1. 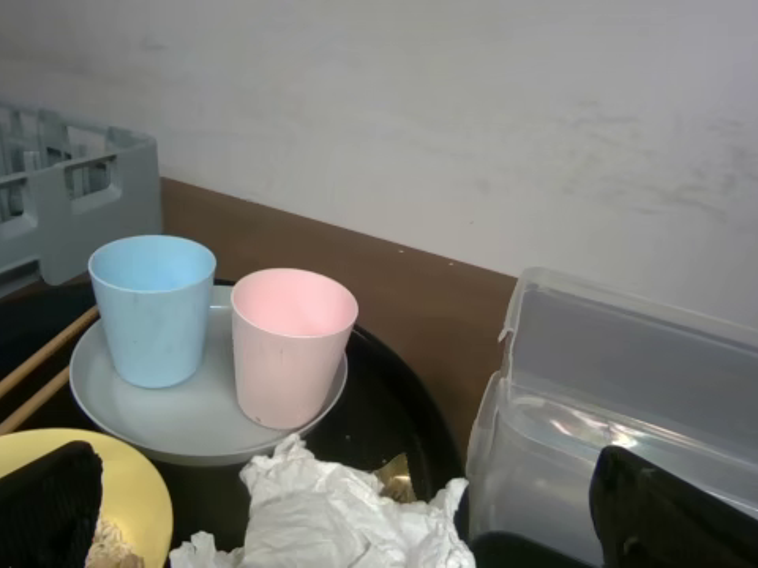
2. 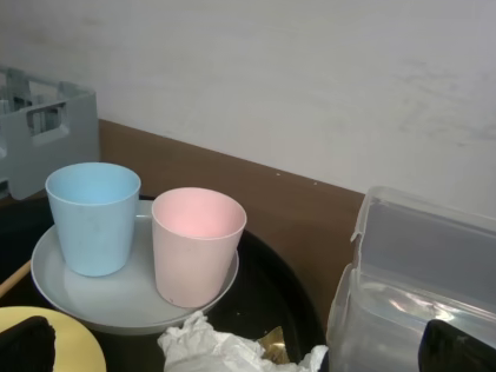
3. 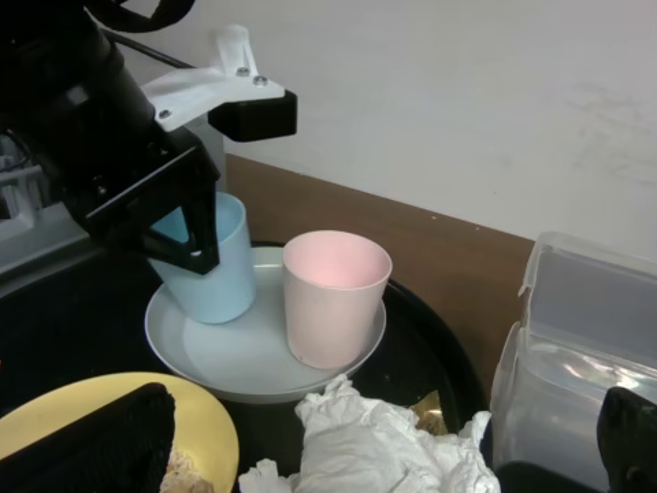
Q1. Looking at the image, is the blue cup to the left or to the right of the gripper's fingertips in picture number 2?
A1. left

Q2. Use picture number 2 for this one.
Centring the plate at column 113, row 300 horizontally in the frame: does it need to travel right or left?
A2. right

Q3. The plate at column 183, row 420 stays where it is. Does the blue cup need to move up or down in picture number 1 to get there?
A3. down

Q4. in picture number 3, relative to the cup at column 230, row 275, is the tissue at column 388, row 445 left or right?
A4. right

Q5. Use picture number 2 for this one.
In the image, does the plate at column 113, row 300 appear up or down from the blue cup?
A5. down

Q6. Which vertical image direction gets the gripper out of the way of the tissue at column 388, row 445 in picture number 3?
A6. up

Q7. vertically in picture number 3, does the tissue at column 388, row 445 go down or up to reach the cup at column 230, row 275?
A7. up

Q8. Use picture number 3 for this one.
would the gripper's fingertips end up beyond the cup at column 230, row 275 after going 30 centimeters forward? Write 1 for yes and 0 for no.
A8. 1

